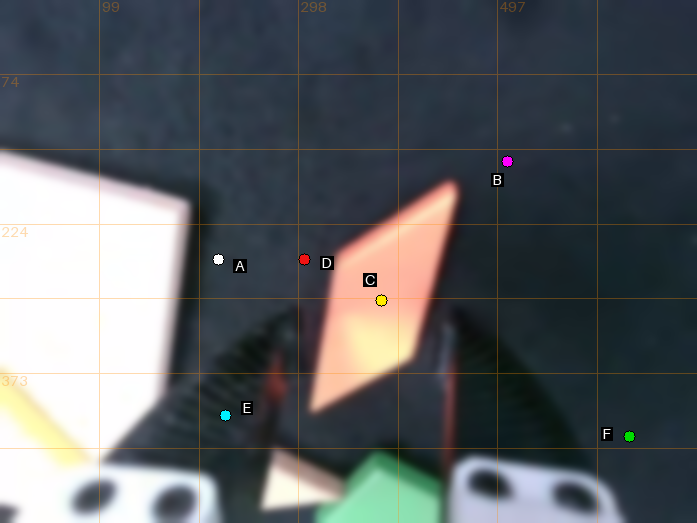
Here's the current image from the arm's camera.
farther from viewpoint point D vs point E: Point D.
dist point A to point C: 4.6 cm.
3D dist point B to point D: 5.9 cm.
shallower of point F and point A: Point A.
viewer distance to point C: 13.4 cm.
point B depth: 12.5 cm.
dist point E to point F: 13.8 cm.
